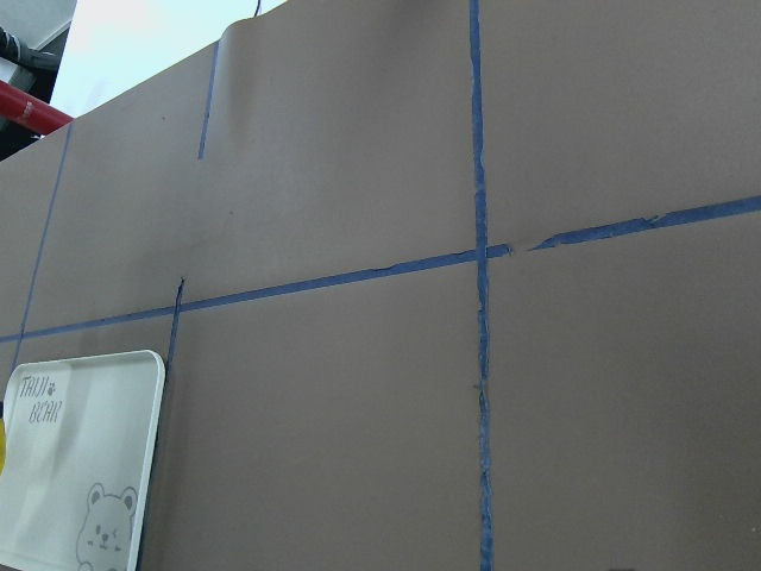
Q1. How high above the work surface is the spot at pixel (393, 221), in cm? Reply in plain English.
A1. It's 0.0cm up.

